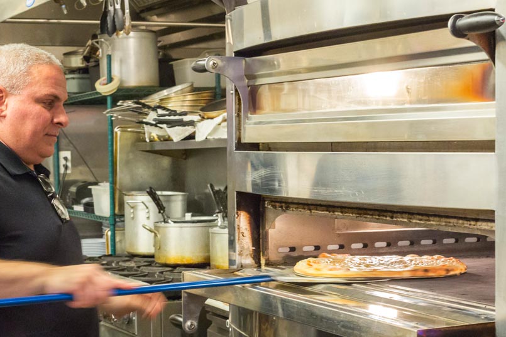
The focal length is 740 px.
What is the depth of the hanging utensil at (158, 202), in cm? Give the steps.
Opposite edges: (148, 187), (169, 222)
Actual size ≈ 19.2 cm
Size in the image = √((169 - 148)² + (222 - 187)²) = 41 px
Depth = focal length × actual size / size in the image = 740 × 19.2 / 41 = 346.5 cm
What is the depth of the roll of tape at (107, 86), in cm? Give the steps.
Opposite edges: (94, 85), (119, 85)
Actual size ≈ 13.3 cm
Size in the image = 119 - 94 = 25 px
Depth = focal length × actual size / size in the image = 740 × 13.3 / 25 = 393.7 cm
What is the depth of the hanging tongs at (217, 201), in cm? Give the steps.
Opposite edges: (212, 183), (222, 227)
Actual size ≈ 19.7 cm
Size in the image = √((222 - 212)² + (227 - 183)²) = 45 px
Depth = focal length × actual size / size in the image = 740 × 19.7 / 45 = 324.0 cm
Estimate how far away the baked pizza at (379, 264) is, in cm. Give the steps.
Opposite edges: (294, 265), (466, 268)
Actual size ≈ 39.2 cm
Size in the image = √((466 - 294)² + (268 - 265)²) = 172 px
Depth = focal length × actual size / size in the image = 740 × 39.2 / 172 = 168.7 cm
